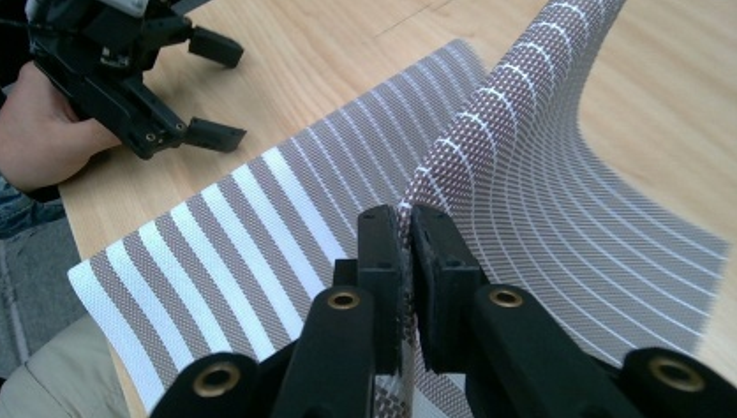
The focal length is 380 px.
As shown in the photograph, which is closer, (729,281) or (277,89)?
(729,281)

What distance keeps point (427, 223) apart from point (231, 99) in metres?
0.283

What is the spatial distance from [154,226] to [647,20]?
406mm

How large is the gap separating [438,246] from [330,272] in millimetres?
174

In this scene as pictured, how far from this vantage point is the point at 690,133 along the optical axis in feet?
0.876

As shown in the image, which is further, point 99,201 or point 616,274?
point 99,201

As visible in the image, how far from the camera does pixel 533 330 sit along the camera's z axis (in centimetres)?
6.1

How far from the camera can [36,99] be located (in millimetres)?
254

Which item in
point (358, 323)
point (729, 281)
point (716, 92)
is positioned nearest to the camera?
point (358, 323)

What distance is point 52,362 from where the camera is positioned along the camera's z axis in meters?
0.321

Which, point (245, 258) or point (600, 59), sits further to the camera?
point (600, 59)

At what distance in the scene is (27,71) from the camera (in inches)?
9.92

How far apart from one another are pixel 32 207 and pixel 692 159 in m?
0.483

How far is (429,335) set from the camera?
7.7 cm

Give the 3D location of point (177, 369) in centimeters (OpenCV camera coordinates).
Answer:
(-11.7, 9.8, 23.3)

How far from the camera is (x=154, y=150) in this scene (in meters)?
0.249

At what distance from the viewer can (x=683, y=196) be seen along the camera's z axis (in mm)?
249

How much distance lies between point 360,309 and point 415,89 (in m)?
0.222

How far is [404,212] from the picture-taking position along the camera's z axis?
4.45 inches

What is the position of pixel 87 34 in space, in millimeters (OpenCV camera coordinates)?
(-166, -103, 224)

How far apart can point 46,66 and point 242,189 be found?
5.40 inches

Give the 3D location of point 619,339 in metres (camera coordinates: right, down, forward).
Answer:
(0.144, 0.075, 0.218)

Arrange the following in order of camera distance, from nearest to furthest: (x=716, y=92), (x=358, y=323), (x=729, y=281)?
(x=358, y=323) → (x=729, y=281) → (x=716, y=92)
